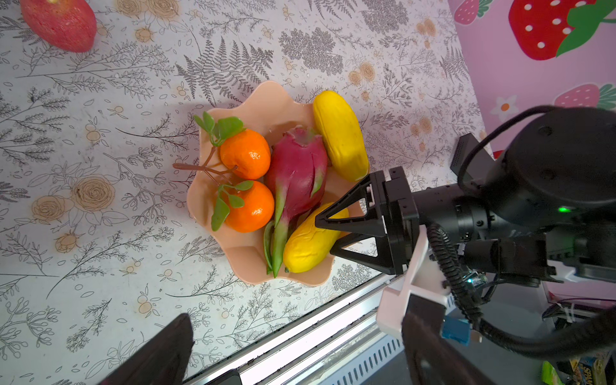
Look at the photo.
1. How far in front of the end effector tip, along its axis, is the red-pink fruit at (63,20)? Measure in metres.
The approach depth from the fingertips to the red-pink fruit at (63,20) is about 0.222 metres.
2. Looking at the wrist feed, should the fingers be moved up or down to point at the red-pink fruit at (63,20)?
In the wrist camera image, pointing straight at the red-pink fruit at (63,20) requires the gripper to move up.
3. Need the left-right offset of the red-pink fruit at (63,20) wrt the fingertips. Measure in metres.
The left/right gap between the gripper fingers and the red-pink fruit at (63,20) measures 0.245 metres left.
